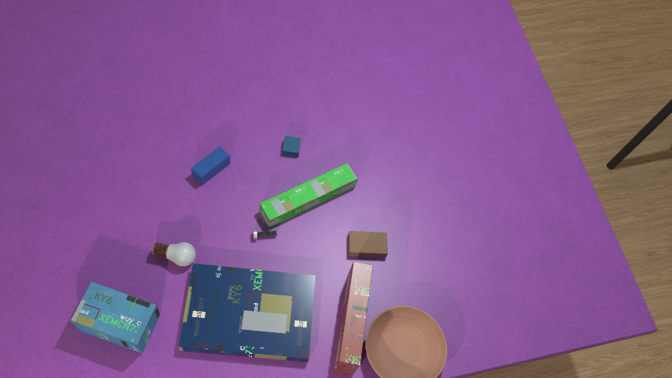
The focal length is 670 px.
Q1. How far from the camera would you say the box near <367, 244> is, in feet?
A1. 4.2

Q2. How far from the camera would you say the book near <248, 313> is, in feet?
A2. 3.9

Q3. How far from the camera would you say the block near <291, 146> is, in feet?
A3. 4.4

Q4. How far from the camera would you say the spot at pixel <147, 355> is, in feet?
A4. 3.8

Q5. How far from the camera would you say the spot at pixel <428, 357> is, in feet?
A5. 3.9

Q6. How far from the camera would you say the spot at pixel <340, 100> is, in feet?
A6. 4.7

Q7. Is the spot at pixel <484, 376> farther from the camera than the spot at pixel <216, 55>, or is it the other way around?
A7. spot at pixel <484, 376>

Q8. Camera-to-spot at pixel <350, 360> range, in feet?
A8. 3.6

